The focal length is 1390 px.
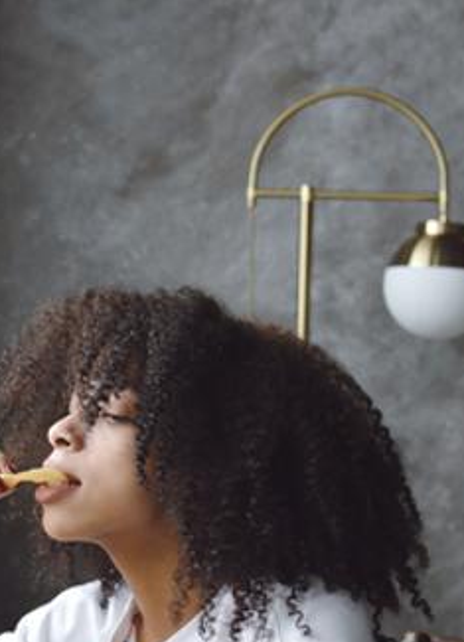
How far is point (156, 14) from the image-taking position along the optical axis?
2766 millimetres

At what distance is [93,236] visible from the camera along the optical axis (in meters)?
2.75

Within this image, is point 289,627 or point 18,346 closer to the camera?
point 289,627

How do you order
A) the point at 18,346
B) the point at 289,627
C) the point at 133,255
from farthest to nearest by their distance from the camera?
the point at 133,255, the point at 18,346, the point at 289,627

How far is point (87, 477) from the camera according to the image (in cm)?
129

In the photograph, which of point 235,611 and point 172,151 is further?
point 172,151

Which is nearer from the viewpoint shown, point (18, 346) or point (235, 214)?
point (18, 346)

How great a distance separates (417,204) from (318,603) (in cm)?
166

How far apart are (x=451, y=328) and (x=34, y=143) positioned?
0.90 metres

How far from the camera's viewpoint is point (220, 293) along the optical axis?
2.78 meters

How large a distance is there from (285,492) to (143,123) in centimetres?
157

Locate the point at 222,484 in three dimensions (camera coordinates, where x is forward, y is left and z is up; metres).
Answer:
(1.28, 0.01, -0.15)

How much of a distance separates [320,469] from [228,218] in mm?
1524

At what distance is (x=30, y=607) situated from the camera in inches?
106

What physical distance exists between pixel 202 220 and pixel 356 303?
35 centimetres

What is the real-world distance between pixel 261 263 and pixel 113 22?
56 centimetres

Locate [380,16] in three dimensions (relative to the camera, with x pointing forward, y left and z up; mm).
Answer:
(2820, -293, 603)

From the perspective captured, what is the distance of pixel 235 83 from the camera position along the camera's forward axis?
9.13ft

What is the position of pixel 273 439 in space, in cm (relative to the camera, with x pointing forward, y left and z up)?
(130, -4, -11)

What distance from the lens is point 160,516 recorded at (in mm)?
1302

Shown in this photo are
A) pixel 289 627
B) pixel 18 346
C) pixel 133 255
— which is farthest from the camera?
pixel 133 255

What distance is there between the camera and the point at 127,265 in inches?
109

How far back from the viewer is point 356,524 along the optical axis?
131 cm
